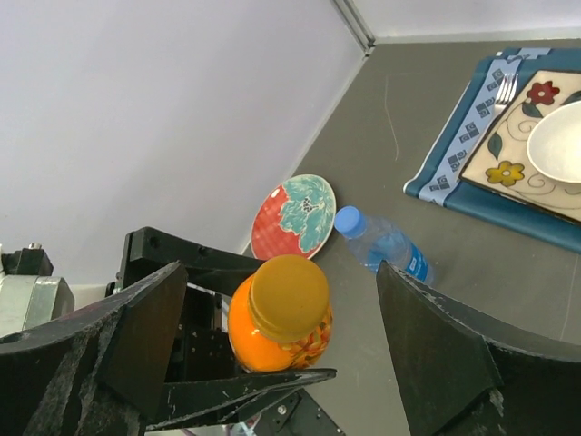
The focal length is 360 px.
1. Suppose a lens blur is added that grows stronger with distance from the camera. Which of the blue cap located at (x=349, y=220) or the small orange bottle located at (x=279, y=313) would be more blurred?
The blue cap
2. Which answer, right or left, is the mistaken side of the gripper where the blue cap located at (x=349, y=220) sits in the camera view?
Left
